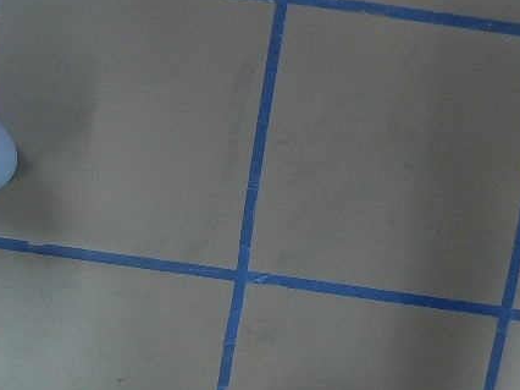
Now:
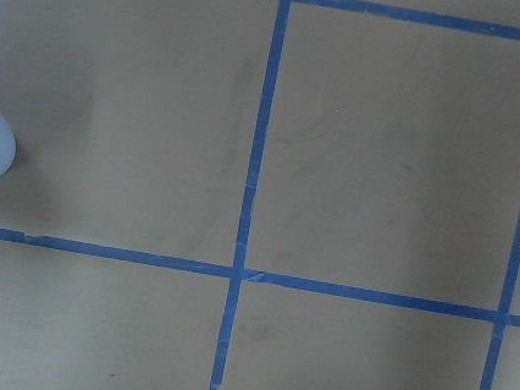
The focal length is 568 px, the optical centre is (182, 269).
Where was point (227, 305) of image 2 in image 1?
[232, 307]
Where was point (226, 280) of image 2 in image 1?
[230, 283]
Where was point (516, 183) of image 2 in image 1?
[517, 179]
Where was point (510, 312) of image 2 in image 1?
[514, 306]
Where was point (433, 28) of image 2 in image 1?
[431, 26]
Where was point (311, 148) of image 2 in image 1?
[312, 149]
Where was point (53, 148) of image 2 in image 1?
[54, 157]
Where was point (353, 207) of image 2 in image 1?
[355, 207]
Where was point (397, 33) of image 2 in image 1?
[394, 32]
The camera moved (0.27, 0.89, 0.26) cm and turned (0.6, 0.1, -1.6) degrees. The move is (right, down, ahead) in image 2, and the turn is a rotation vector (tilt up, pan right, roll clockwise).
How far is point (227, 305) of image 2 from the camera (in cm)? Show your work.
Match in image 1: (232, 307)
Lens distortion: small
With the camera's turn undone = (232, 307) rotated by (-0.6, -0.1, 1.6) degrees = (230, 314)
Shift in y = 314 - 305 = 9 px, too small to triangulate
Depth by eye: about 50.3 cm
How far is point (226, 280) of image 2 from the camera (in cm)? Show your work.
Match in image 1: (230, 283)
Lens distortion: small
With the camera's turn undone = (230, 283) rotated by (-0.6, -0.1, 1.6) degrees = (229, 290)
Shift in y = 290 - 280 = 10 px
Pixels from centre = 290 - 269 = 21 px
Depth = (focal length * move down - pixels from centre * move ahead) / shift = (568 * 0.89 - 21 * 0.26) / 10 = (505.52 - 5.46) / 10 = 500.06 / 10 = 50.0 cm
